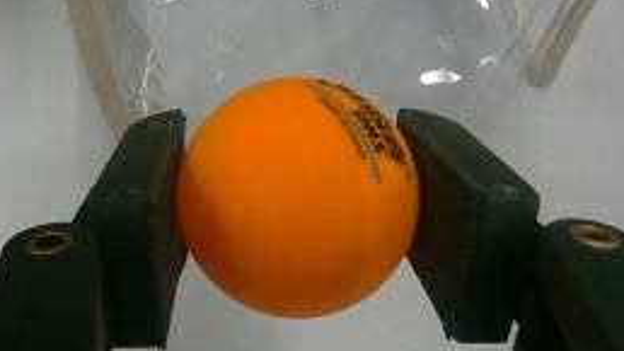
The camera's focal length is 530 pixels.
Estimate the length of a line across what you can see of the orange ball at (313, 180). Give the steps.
True size ~ 4.1 cm
Opposite edges: (213, 281), (381, 113)
Size in the image = sqrt((381 - 213)**2 + (281 - 113)**2) = 238 px
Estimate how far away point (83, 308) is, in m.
0.061
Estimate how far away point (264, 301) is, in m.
0.088
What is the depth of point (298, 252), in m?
0.082
